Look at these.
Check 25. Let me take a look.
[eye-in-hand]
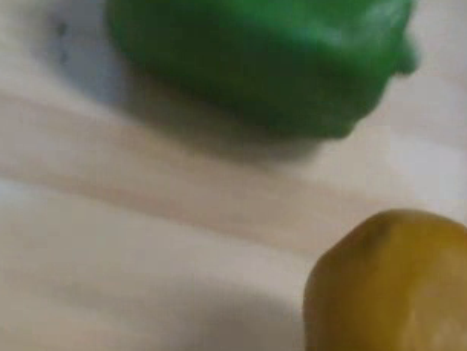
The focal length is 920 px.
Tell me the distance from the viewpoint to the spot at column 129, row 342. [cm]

24.0 cm

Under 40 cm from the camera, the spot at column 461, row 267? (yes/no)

Yes

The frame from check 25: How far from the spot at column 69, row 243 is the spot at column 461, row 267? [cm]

11.7 cm

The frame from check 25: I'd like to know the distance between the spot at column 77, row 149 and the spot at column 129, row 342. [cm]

5.6 cm

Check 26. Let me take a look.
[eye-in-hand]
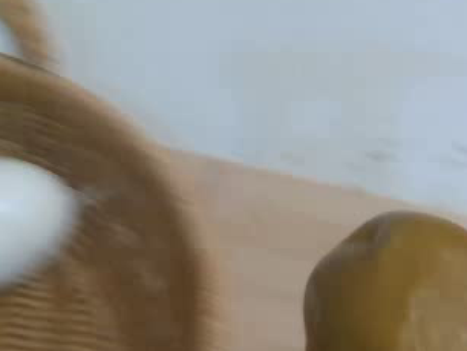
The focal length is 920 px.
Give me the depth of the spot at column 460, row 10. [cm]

54.9 cm

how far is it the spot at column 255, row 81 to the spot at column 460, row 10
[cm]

13.6 cm

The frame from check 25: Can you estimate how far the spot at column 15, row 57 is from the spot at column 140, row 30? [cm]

4.0 cm

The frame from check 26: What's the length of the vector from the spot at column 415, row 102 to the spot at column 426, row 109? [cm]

0.7 cm

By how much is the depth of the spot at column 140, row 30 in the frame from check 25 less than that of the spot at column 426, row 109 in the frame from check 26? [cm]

25.8 cm

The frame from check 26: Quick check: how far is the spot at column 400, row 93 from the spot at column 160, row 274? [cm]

18.8 cm

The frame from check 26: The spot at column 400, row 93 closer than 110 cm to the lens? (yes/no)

Yes

